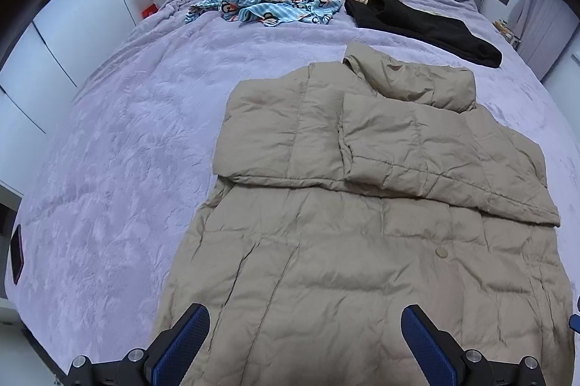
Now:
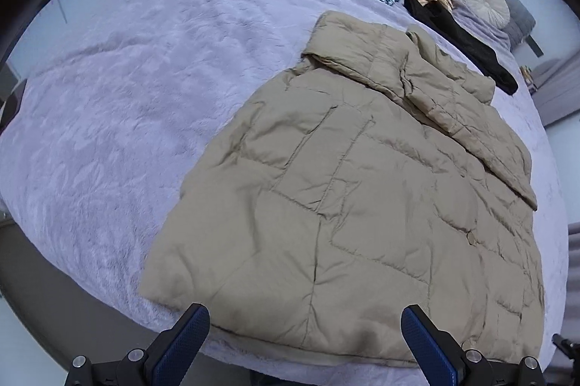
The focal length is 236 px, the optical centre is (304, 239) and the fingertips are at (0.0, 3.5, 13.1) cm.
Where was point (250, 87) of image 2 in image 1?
[175, 244]
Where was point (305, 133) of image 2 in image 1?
[218, 312]
